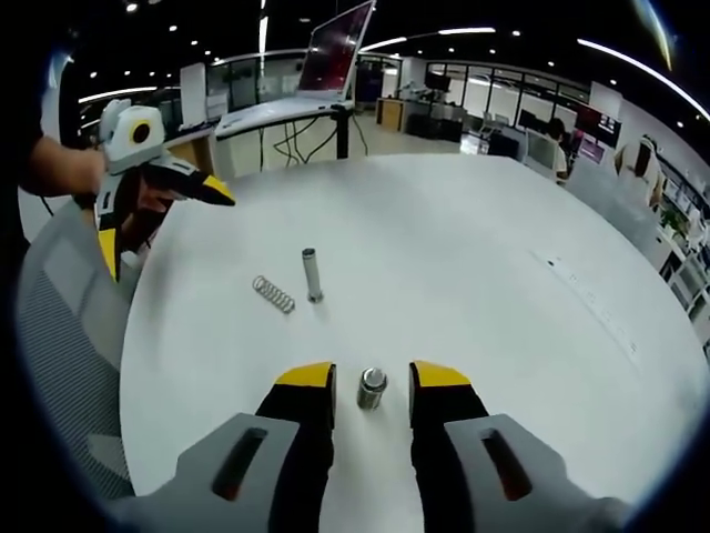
Seen from the camera, the loose spring located at x=272, y=293 lies at a depth of 0.220 m.
Of the bare pin located at x=312, y=274 and the sprung pin located at x=372, y=389, the one sitting further away is the bare pin.
The range from the camera to the spot at pixel x=194, y=156 is 1.366 m.
The range from the camera to the spot at pixel x=335, y=328 is 0.204 m.
The direct distance between the loose spring located at x=272, y=293 and the sprung pin located at x=372, y=389 works out to 0.146 m.
From the viewpoint of this photo, the spot at pixel x=439, y=81 is 3.726 m away.
The bare pin located at x=312, y=274 and the spot at pixel x=271, y=191 are 0.287 m apart.
Seen from the camera, the spot at pixel x=405, y=96 lies at a depth of 4.593 m.
